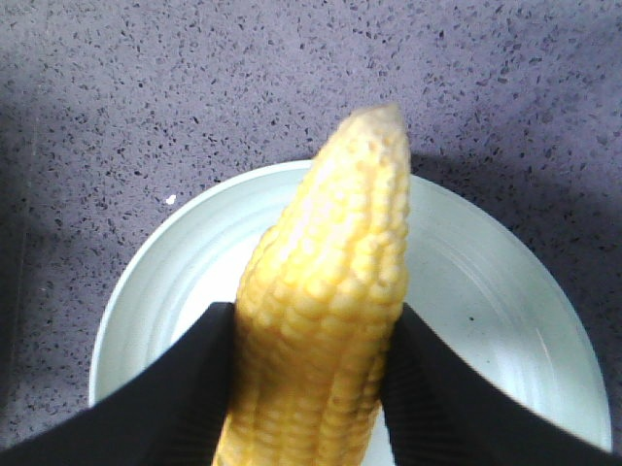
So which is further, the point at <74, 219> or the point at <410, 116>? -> The point at <74, 219>
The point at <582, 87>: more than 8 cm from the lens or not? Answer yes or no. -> Yes
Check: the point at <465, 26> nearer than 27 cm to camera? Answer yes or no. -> Yes
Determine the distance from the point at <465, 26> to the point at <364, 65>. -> About 4.3 cm
